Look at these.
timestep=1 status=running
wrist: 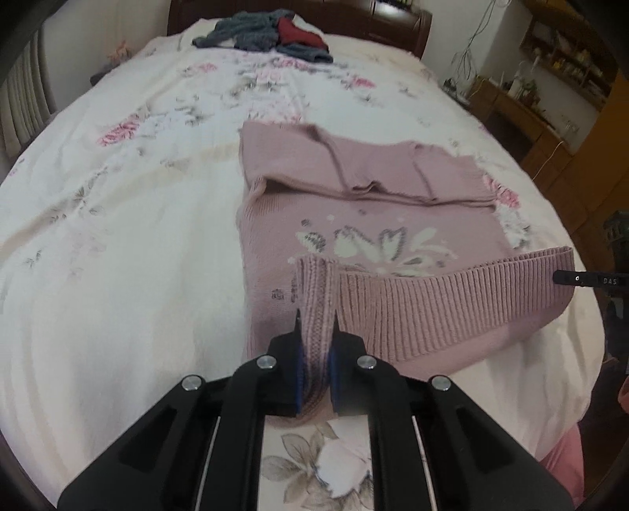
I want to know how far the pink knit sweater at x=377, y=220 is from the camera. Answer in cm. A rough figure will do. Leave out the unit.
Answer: 31
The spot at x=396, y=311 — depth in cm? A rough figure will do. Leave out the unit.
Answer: 15
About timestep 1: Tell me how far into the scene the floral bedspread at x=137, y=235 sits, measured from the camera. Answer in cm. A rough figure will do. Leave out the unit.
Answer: 21
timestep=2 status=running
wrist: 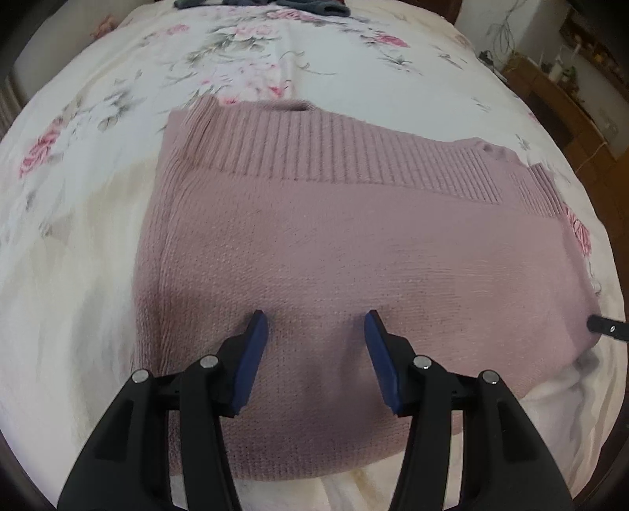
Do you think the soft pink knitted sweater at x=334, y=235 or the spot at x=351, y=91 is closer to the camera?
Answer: soft pink knitted sweater at x=334, y=235
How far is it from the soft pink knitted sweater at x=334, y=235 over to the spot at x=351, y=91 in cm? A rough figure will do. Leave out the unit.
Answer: 22
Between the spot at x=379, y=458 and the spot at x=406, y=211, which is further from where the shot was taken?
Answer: spot at x=406, y=211
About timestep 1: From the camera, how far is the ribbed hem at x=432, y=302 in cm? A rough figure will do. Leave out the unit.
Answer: 16
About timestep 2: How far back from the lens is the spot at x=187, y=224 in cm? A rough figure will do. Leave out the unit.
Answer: 12
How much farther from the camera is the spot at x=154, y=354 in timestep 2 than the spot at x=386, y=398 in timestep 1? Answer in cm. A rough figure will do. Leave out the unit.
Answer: 3
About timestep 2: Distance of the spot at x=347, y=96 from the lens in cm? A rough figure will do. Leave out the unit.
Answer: 23
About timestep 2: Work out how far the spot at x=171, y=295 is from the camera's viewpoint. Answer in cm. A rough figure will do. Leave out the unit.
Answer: 10
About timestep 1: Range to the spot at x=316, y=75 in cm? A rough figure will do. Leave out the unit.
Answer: 61
